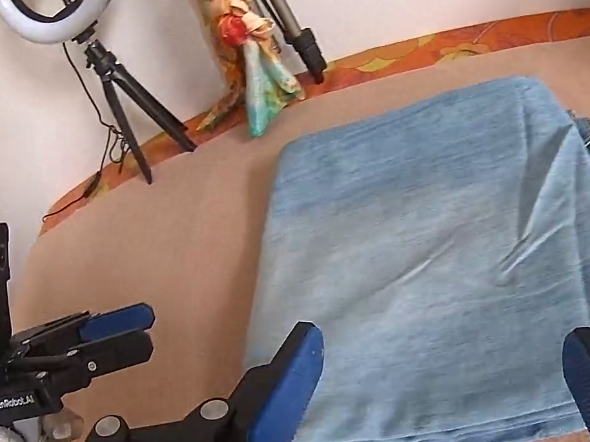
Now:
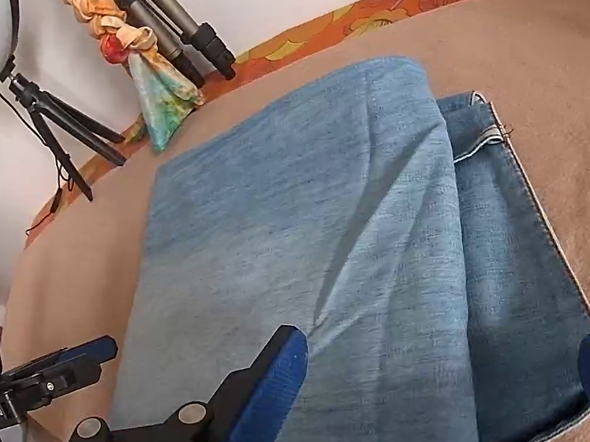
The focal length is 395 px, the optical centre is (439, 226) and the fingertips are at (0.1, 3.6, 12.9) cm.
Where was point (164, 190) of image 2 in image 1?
[300, 161]
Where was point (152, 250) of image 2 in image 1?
[285, 211]
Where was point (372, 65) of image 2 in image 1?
[519, 80]
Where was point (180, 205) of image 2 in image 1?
[324, 173]
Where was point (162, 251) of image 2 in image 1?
[301, 212]
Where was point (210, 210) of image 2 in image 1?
[363, 177]
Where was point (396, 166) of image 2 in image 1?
[550, 147]
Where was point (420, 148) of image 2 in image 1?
[566, 138]
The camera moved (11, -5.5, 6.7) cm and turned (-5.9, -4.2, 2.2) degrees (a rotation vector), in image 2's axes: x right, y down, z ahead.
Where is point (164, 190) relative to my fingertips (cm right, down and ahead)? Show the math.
In image 1: (300, 161)
Lens distortion: too large to triangulate
Estimated depth ≈ 24.2 cm
Right of the camera ≈ -20.5 cm
Down from the camera ≈ -2.7 cm
From the fingertips = (right, down, depth) - fingertips = (-20.5, -2.7, 24.2) - (0.1, 3.6, 12.9) = (-20.6, -6.3, 11.3) cm
Would the fingertips close on that exact spot? no
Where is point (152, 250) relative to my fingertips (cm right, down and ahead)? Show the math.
In image 1: (285, 211)
Lens distortion: too large to triangulate
Estimated depth ≈ 23.5 cm
Right of the camera ≈ -21.2 cm
Down from the camera ≈ 1.7 cm
From the fingertips = (right, down, depth) - fingertips = (-21.2, 1.7, 23.5) - (0.1, 3.6, 12.9) = (-21.3, -1.9, 10.6) cm
Would the fingertips close on that exact spot? no
